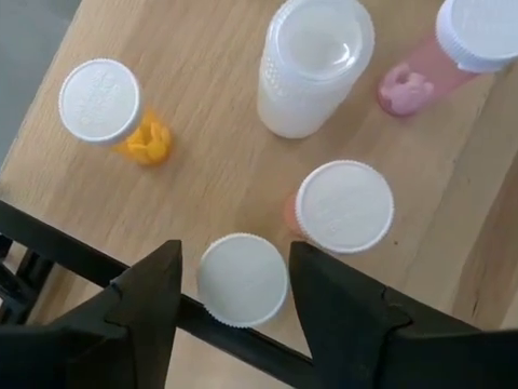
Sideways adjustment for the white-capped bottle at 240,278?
It's 0.2 centimeters left.
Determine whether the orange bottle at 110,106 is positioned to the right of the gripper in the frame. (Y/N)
N
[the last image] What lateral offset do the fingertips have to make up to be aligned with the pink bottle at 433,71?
Estimate: 6.9 centimeters right.
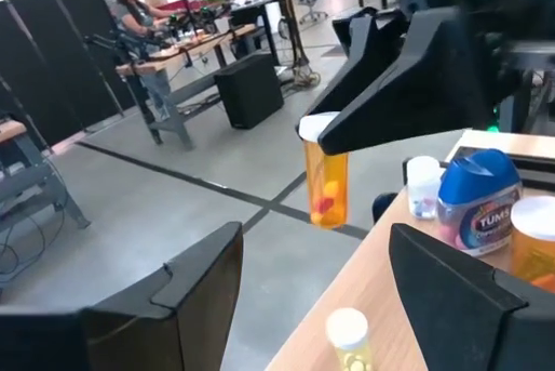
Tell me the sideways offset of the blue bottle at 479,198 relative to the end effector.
Best guess: 14.2 centimeters right.
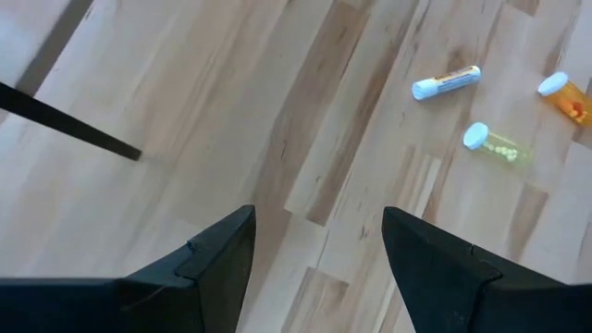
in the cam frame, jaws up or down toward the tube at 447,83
The gripper should go up.
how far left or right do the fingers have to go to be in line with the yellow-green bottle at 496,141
About 20.3 centimeters right, I think.
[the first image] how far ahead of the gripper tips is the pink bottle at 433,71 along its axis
About 3.4 centimeters, forward only.
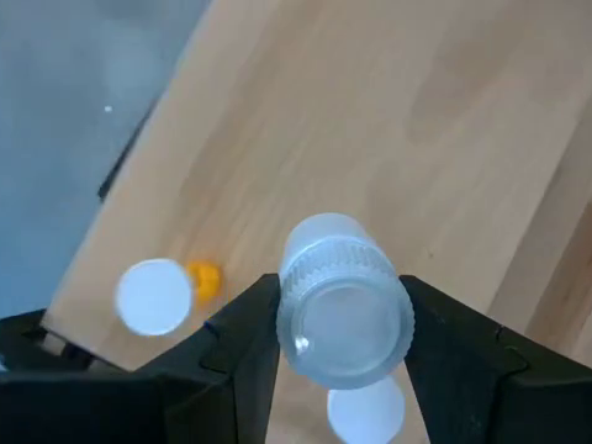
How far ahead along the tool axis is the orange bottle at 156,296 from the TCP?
Approximately 2.6 centimeters.
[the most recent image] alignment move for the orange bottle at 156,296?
Approximately 6.3 centimeters left and 1.6 centimeters down.
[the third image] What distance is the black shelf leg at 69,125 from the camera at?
It's 17.7 centimeters away.
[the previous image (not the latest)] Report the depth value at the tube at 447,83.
The camera is 30.7 centimeters from the tube at 447,83.
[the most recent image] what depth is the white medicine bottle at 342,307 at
8.9 centimeters from the camera.
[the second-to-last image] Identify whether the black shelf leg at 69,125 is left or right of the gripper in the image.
I'd say left.
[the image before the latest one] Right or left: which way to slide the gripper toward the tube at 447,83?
Looks like right.
